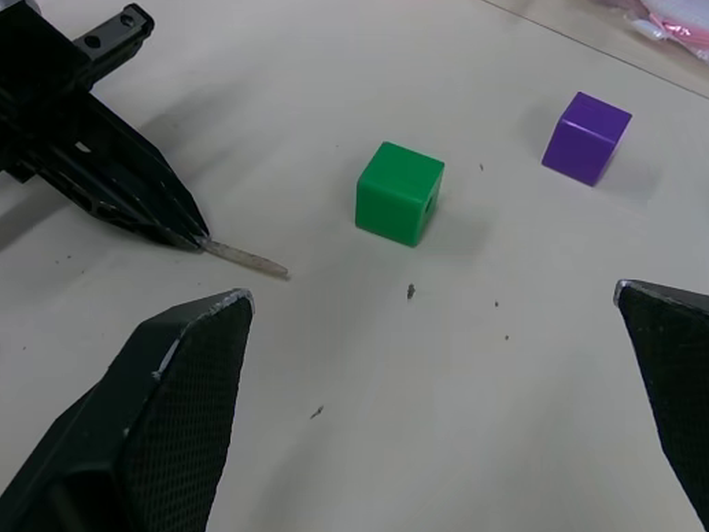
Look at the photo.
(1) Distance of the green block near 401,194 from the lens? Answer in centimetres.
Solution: 21.6 centimetres
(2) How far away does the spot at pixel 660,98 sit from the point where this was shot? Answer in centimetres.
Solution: 30.3 centimetres
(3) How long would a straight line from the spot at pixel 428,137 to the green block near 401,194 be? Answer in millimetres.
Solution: 73 millimetres
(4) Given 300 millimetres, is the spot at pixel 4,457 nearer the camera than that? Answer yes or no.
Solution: Yes
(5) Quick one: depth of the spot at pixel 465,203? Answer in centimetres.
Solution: 25.0 centimetres
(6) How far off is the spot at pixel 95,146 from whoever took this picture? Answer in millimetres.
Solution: 216 millimetres
